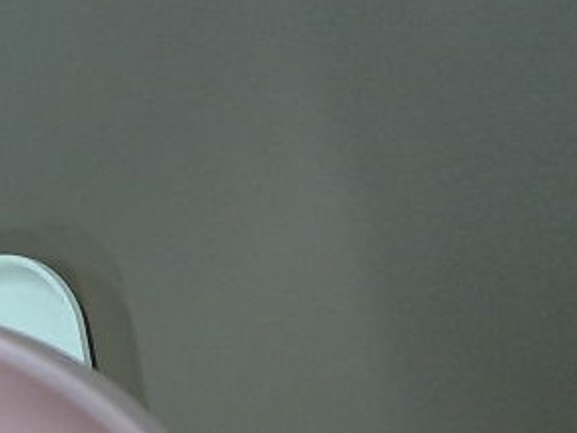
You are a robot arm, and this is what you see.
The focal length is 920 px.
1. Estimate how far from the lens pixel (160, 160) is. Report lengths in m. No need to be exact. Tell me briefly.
Estimated at 0.36 m.
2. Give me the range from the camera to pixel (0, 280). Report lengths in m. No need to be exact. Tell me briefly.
Roughly 0.38 m from the viewpoint.
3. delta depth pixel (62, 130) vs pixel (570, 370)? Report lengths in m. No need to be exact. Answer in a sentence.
It's 0.06 m deeper.
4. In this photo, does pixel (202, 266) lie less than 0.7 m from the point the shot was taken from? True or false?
True
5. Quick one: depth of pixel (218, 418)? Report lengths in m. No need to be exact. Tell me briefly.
0.36 m, roughly.
